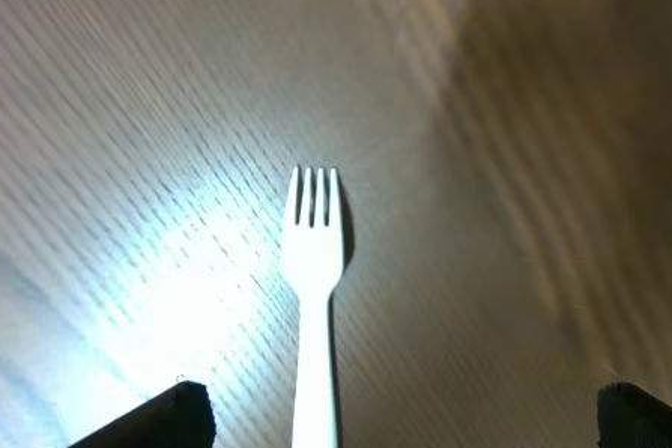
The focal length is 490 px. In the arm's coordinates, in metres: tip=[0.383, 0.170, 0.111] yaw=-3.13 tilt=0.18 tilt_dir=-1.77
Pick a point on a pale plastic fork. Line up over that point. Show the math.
Pale plastic fork: pixel (311, 242)
Where the gripper would land: (386, 237)
Gap right in the image ≈ -0.031 m
Gap up in the image ≈ -0.001 m
Image right, in the arm's axes = (cos(yaw), sin(yaw)) = (cos(-3.13), sin(-3.13)) = (-1.000, -0.012)
Image up, in the arm's axes = (-sin(yaw), cos(yaw)) = (0.012, -1.000)
Move = gap right × image right + gap up × image up = -0.031 × (-1.000, -0.012) + (-0.001) × (0.012, -1.000) = (0.031, 0.001) m
New position = tip + move = (0.383, 0.170) + (0.031, 0.001) = (0.414, 0.171) m
Distance to move = √(0.031² + 0.001²) = 0.031 m
Lined up already (within 0.02 m)? 0.031 ≥ 0.02, so no
